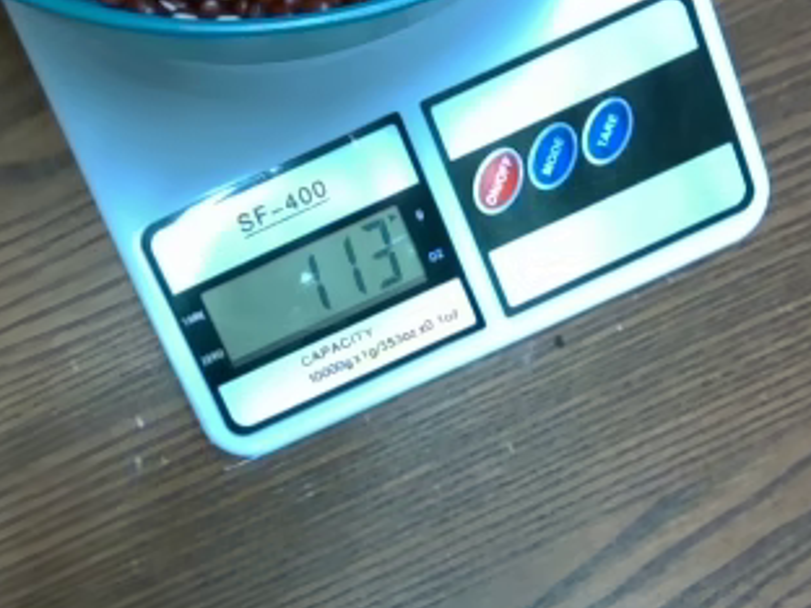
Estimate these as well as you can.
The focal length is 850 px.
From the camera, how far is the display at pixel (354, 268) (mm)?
Somewhere near 205 millimeters.
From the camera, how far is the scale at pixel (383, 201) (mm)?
Somewhere near 203 millimeters.
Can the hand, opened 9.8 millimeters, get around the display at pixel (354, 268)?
nope
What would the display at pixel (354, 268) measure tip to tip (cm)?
Roughly 5.2 centimeters.
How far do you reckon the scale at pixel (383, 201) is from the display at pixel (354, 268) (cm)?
Somewhere around 1.7 centimeters.
